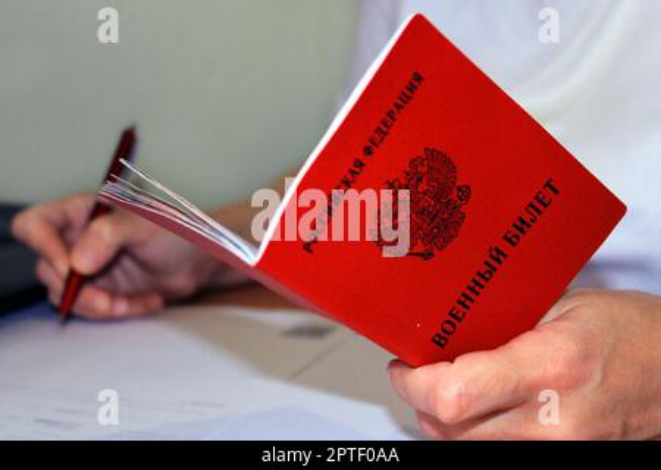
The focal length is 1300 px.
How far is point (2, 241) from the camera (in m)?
0.759
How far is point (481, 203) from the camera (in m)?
0.468
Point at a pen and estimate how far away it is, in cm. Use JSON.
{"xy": [96, 213], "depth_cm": 72.9}
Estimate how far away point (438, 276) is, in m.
0.465
